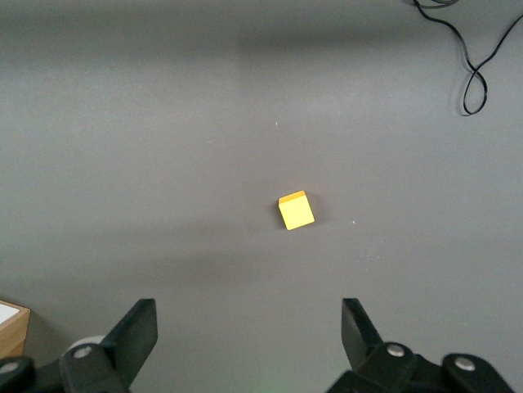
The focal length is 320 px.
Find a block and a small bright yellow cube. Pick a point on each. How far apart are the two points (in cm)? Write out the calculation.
Block: pixel (13, 315), depth ≈ 64.5 cm
Small bright yellow cube: pixel (295, 208), depth ≈ 54.8 cm
Offset in the image plane ≈ 61.2 cm
Depth offset = 64.5 − 54.8 = 9.7 cm
Straight-line distance = √(offset in the image plane² + depth offset²) = √(61.2² + 9.7²) = 62.0 cm
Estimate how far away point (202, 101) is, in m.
0.57
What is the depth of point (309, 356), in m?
0.67
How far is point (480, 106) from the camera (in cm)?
55.1
